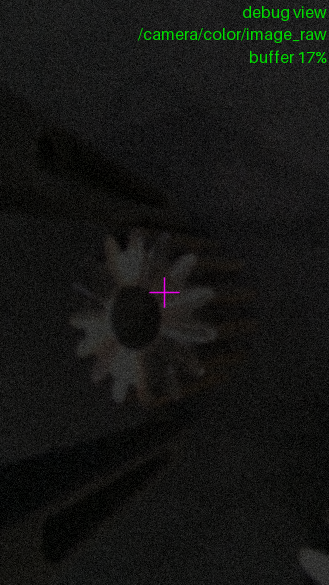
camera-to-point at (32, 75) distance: 15.8 centimetres
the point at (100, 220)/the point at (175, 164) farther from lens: the point at (175, 164)
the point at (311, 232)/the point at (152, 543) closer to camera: the point at (311, 232)
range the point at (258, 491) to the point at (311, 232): 6.6 centimetres
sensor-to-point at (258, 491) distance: 11.6 centimetres
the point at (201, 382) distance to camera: 10.7 centimetres
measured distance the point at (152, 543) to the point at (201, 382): 6.1 centimetres
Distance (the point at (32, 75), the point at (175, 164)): 7.2 centimetres
